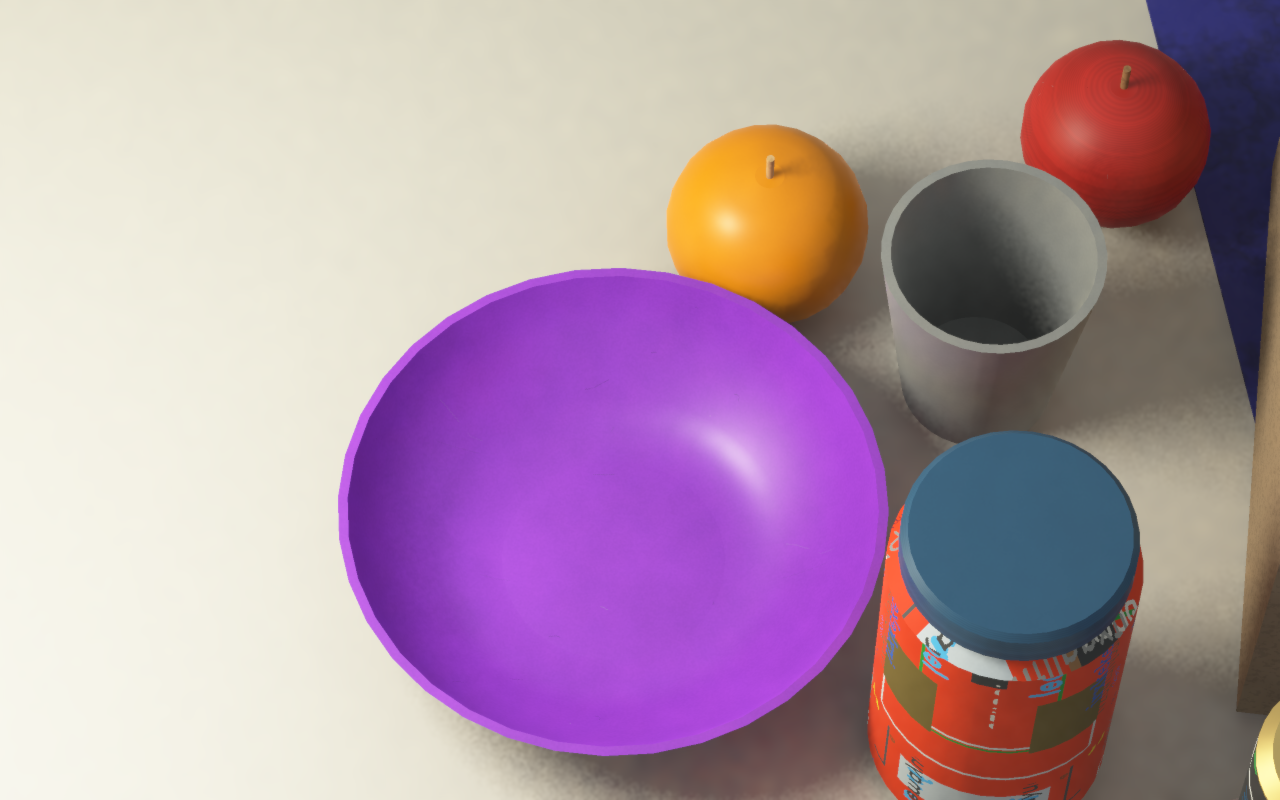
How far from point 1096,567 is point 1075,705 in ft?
0.166

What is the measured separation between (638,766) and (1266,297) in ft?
0.849

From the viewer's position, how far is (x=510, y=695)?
1.300 meters

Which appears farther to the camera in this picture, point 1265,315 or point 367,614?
point 1265,315

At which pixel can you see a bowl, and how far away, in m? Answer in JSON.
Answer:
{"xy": [612, 511], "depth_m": 1.342}

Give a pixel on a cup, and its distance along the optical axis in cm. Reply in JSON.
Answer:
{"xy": [988, 287], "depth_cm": 136.4}

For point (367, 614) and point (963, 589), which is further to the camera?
point (367, 614)

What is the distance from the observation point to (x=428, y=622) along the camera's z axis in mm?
1309

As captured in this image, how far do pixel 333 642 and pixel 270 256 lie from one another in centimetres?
14.2

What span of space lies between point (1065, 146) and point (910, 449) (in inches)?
4.27

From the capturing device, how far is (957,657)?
3.906 feet

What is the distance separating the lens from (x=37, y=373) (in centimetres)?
137.1

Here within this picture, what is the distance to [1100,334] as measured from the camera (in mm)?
1379

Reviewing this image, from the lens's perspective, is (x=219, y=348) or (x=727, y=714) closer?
(x=727, y=714)

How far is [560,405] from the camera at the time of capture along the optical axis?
53.32 inches

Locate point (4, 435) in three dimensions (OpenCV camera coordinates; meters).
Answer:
(-0.203, 0.011, 1.360)

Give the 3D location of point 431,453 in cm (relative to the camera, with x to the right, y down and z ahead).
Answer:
(-6.5, 1.7, 133.7)

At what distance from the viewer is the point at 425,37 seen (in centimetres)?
143.4

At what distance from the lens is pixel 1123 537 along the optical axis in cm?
118.8
